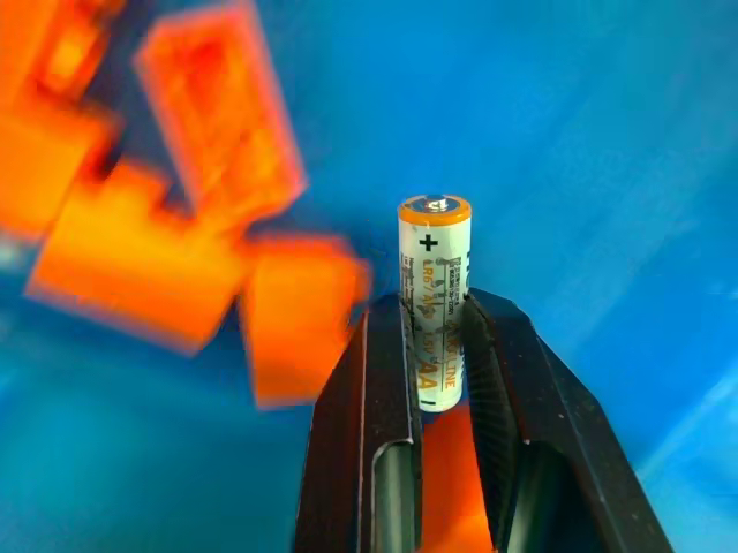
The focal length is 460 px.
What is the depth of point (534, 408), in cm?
6.3
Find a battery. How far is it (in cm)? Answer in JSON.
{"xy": [434, 221], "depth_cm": 8.4}
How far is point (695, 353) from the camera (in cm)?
13.0
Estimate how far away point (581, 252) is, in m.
0.119
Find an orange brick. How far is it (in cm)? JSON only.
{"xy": [306, 282], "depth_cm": 9.9}
